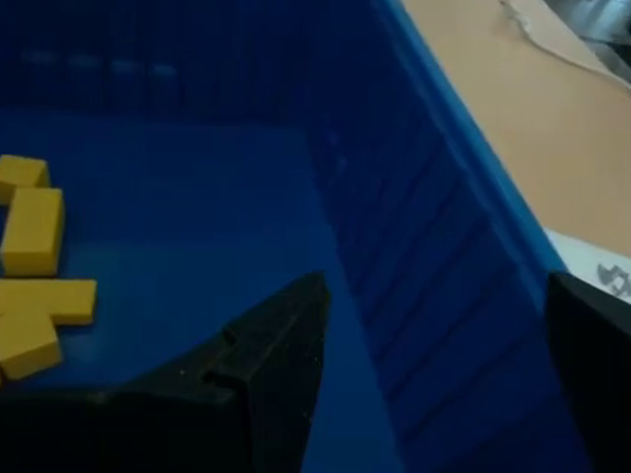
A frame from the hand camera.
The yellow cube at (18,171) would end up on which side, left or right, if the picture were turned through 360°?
Left
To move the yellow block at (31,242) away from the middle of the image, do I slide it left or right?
Left
